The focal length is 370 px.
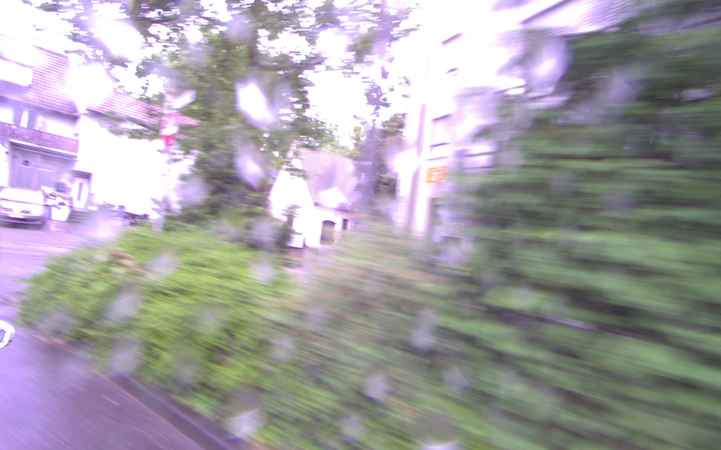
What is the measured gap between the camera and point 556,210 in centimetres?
181

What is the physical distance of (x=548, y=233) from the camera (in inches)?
68.1

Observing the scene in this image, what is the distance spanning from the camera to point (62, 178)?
82.4 ft

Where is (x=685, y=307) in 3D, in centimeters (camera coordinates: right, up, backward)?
(121, -26, -139)

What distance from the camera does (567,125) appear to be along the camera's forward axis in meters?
1.95

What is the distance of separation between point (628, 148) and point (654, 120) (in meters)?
0.18

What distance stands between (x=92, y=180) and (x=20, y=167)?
383 cm

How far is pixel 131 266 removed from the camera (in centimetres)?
374

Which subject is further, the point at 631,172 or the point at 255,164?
the point at 255,164

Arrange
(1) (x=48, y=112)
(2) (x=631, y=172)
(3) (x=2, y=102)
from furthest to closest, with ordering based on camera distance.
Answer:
(1) (x=48, y=112) > (3) (x=2, y=102) > (2) (x=631, y=172)

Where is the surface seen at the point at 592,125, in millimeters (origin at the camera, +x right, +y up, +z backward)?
(1178, 539, -1892)

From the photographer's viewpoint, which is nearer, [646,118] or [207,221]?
[646,118]

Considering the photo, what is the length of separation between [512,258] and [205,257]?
3.07m

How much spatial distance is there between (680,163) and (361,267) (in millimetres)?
1647

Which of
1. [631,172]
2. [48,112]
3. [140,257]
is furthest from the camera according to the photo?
[48,112]

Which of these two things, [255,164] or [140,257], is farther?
[255,164]

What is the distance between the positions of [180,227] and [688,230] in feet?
20.4

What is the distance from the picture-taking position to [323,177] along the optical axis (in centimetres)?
3763

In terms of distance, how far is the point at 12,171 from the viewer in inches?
926

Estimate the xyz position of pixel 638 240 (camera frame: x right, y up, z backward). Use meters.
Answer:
(1.22, -0.02, -1.64)

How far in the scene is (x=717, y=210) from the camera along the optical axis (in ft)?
4.88

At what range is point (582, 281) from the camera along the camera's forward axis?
1712 millimetres

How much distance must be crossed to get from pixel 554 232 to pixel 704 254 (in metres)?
0.55
